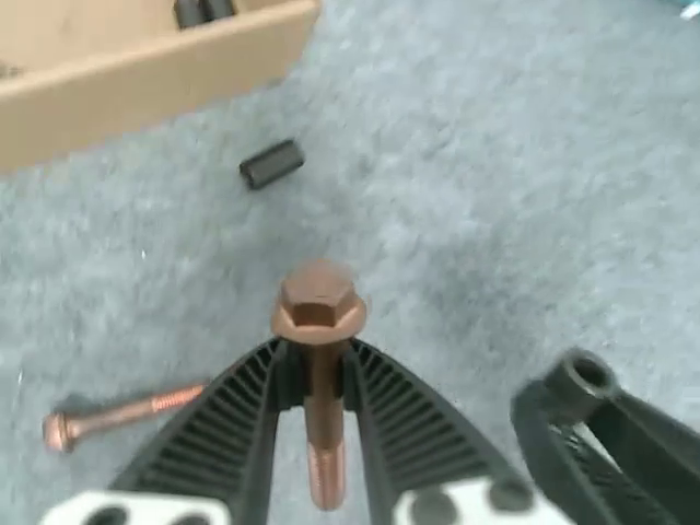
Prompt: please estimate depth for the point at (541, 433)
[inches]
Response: 5.7

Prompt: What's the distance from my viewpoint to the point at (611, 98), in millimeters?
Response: 427

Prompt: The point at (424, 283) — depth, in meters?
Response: 0.320

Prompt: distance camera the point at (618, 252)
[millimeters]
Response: 390

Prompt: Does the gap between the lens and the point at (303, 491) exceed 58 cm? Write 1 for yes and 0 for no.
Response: 0

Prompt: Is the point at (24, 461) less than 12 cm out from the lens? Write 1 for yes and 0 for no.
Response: 0

